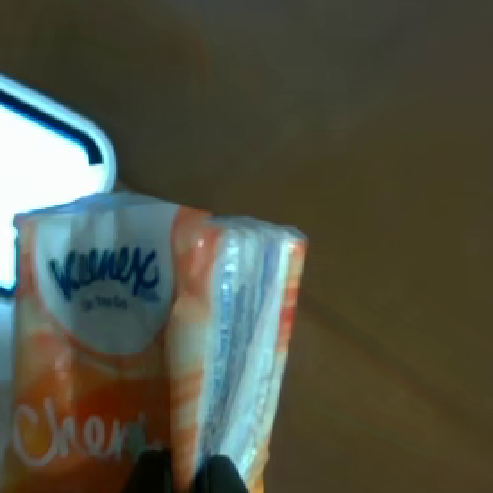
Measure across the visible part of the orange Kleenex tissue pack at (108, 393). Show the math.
Real span: about 4.8 cm
Edges: (12, 388), (275, 404)
Apparent span = sqrt((275 - 12)^2 + (404 - 388)^2) = 263 px
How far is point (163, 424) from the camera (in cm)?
9.4
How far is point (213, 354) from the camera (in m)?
0.093
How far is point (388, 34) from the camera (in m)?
0.248
